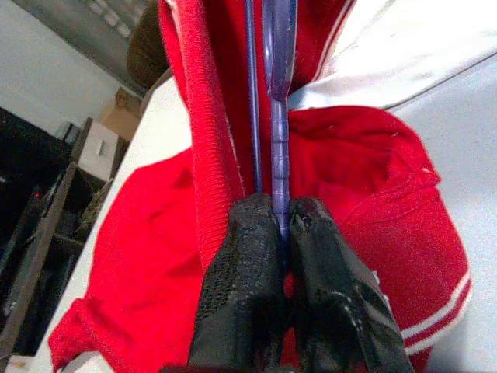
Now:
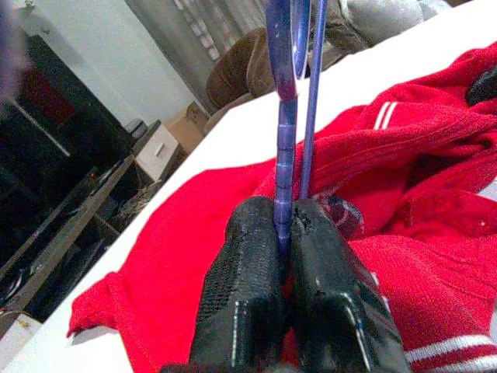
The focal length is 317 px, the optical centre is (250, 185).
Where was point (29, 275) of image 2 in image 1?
[5, 317]
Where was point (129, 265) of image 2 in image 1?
[94, 284]
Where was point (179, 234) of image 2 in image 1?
[132, 241]
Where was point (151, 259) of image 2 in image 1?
[112, 274]
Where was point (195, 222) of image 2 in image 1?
[143, 225]
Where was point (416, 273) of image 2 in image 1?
hidden
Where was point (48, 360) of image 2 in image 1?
out of view
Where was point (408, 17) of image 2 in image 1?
out of view
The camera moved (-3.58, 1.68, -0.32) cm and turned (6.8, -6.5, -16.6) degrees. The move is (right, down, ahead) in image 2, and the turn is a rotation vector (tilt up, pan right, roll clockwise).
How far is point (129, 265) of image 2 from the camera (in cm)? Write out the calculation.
In image 1: (94, 284)
Lens distortion: small
Corrected for the turn = (94, 284) rotated by (-6.8, 6.5, 16.6) degrees = (105, 276)
Disparity in x = 105 - 129 = -24 px
Pixels from centre = 105 - 250 = -145 px
Depth = (focal length * move right - pixels from centre * move ahead) / disparity = (317 * (-3.58) - (-145) * (-0.32)) / (-24) = (-1134.86 - 46.4) / (-24) = -1181.26 / (-24) = 49.2 cm
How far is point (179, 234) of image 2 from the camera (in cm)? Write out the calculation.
In image 1: (132, 241)
Lens distortion: small
Corrected for the turn = (132, 241) rotated by (-6.8, 6.5, 16.6) degrees = (153, 247)
Disparity in x = 153 - 179 = -26 px
Pixels from centre = 153 - 250 = -97 px
Depth = (focal length * move right - pixels from centre * move ahead) / disparity = (317 * (-3.58) - (-97) * (-0.32)) / (-26) = (-1134.86 - 31.04) / (-26) = -1165.9 / (-26) = 44.8 cm
